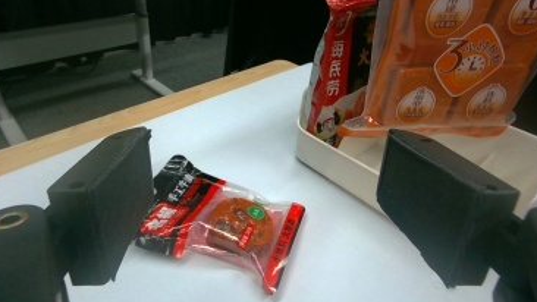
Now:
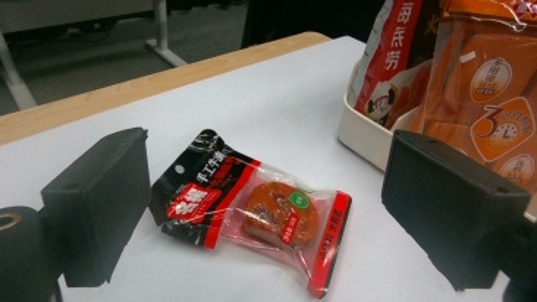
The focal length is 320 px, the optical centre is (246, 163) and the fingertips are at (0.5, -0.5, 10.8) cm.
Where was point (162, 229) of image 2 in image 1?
[135, 243]
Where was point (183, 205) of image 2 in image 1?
[155, 222]
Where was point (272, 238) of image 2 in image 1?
[230, 245]
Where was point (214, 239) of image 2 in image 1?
[182, 249]
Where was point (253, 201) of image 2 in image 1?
[215, 215]
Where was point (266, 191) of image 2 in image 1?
[227, 206]
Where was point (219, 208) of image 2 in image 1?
[185, 223]
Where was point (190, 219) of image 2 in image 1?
[160, 233]
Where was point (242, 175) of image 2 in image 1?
[208, 193]
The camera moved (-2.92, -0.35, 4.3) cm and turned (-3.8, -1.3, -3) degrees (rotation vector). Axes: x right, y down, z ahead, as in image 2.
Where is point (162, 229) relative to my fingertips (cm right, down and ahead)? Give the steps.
Same point in image 1: (135, 243)
Lens distortion: small
Without the rotation = (135, 243) rotated by (3.8, 1.3, 3) degrees = (141, 215)
Shift in x = 141 − 162 = -21 px
Pixels from centre = 141 − 246 = -105 px
Depth = (focal length × move right − pixels from centre × move ahead) / shift = (320 × (-2.92) − (-105) × 4.3) / (-21) = (-934.4 − (-451.5)) / (-21) = -482.9 / (-21) = 23.0 cm
Right of the camera = (x − centre x) × depth / focal length = (162 − 246) × 23.0 / 320 = -6.0 cm
Down from the camera = (y − centre y) × depth / focal length = (229 − 163) × 23.0 / 320 = 4.7 cm
Offset = (right, down, depth) − fingertips = (-6.0, 4.7, 23.0) − (0.5, -0.5, 10.8) = (-6.5, 5.2, 12.2) cm
Would the fingertips close on that exact spot? no
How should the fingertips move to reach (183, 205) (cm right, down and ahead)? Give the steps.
Same point in image 1: (155, 222)
Lens distortion: small
Without the rotation = (155, 222) rotated by (3.8, 1.3, 3) degrees = (161, 195)
Shift in x = 161 − 183 = -22 px
Pixels from centre = 161 − 246 = -85 px
Depth = (focal length × move right − pixels from centre × move ahead) / shift = (320 × (-2.92) − (-85) × 4.3) / (-22) = (-934.4 − (-365.5)) / (-22) = -568.9 / (-22) = 25.9 cm
Right of the camera = (x − centre x) × depth / focal length = (183 − 246) × 25.9 / 320 = -5.1 cm
Down from the camera = (y − centre y) × depth / focal length = (205 − 163) × 25.9 / 320 = 3.4 cm
Offset = (right, down, depth) − fingertips = (-5.1, 3.4, 25.9) − (0.5, -0.5, 10.8) = (-5.6, 3.9, 15.1) cm
Would the fingertips close on that exact spot? no
